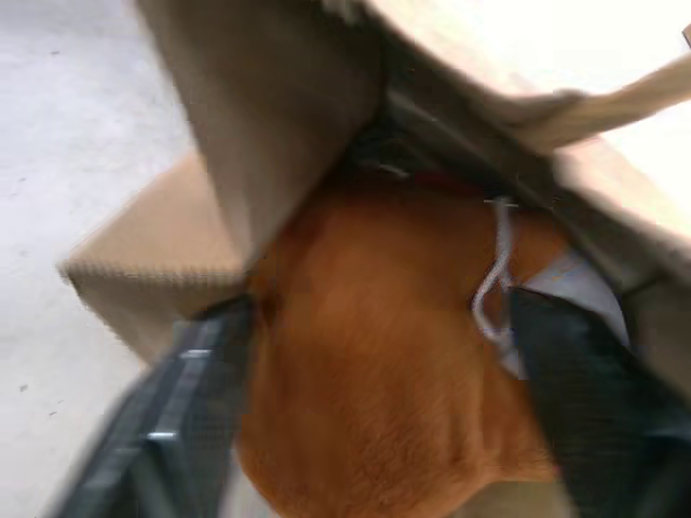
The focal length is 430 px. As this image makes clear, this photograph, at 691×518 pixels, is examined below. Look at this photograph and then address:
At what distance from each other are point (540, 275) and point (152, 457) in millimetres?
95

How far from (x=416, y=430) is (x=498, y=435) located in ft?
0.06

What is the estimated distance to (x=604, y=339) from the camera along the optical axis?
7.5cm

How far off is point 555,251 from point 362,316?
0.05 meters

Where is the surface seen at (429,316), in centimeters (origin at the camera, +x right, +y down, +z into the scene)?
(2.2, 1.4, 10.3)

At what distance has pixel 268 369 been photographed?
100 mm

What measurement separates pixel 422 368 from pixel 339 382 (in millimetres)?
19

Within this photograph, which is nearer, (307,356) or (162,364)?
(162,364)

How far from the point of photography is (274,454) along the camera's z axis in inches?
3.83

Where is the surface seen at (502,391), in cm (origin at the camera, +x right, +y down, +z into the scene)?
(3.7, 3.0, 9.5)

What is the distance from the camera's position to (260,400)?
98 mm

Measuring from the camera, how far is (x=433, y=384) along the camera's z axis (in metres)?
0.09

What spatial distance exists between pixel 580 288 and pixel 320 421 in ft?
0.23

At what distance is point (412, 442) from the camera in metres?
0.09

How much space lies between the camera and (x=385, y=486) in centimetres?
8.8

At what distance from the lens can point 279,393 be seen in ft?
0.32

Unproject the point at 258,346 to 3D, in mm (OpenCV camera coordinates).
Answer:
(-19, 21, 100)

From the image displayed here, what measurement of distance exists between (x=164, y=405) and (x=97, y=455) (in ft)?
0.04

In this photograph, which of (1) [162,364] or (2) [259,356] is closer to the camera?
(1) [162,364]

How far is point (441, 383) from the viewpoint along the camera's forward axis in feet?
0.30
